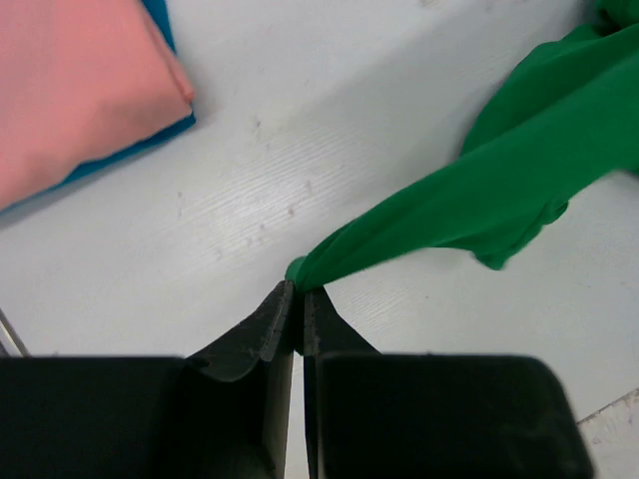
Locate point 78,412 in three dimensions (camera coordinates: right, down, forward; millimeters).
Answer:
(-19, 14, 32)

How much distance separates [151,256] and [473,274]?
306 millimetres

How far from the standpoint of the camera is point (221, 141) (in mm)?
355

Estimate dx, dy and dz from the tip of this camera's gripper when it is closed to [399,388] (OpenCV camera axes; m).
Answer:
(0.013, -0.004, -0.115)

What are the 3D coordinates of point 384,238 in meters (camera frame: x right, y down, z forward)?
(0.028, -0.003, 0.155)

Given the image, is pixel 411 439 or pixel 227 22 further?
pixel 227 22

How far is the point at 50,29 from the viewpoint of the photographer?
0.909 ft

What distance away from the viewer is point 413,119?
36.2 centimetres

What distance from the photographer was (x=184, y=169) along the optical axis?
35.5 cm

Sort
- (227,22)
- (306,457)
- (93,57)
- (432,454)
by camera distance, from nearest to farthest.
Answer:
(432,454) → (93,57) → (227,22) → (306,457)

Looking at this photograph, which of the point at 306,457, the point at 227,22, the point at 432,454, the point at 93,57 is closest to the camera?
the point at 432,454

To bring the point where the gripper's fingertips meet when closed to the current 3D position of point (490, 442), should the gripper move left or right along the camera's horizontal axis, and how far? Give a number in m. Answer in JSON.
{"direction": "right", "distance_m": 0.019}

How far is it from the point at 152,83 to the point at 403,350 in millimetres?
315

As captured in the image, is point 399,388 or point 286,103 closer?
point 399,388

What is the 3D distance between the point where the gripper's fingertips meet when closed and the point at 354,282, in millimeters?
226

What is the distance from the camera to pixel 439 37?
358 millimetres

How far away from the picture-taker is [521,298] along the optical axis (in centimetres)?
38.1

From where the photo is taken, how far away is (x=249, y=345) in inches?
3.45

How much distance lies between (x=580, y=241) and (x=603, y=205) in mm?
42

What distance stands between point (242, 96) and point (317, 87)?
2.70 inches

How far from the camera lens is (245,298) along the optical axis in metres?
0.366

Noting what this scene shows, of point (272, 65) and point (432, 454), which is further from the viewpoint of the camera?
point (272, 65)

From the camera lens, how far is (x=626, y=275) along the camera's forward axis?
0.386 m

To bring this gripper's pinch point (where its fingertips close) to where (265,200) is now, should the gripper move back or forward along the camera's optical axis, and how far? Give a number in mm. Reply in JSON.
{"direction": "forward", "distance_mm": 211}

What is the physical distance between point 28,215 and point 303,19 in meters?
0.306

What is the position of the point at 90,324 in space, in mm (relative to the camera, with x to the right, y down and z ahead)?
(-210, 74, 360)

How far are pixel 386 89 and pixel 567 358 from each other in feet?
1.053
